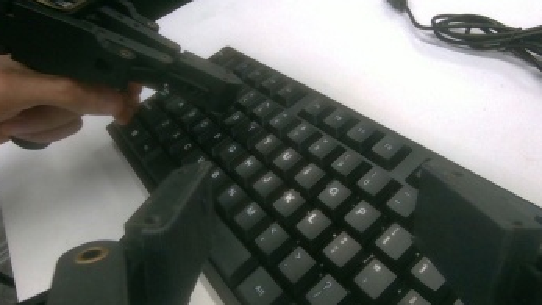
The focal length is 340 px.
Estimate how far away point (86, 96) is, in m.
0.186
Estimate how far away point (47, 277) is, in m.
0.206
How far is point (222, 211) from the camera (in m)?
0.187
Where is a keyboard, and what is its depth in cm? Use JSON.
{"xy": [324, 279], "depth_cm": 14.5}
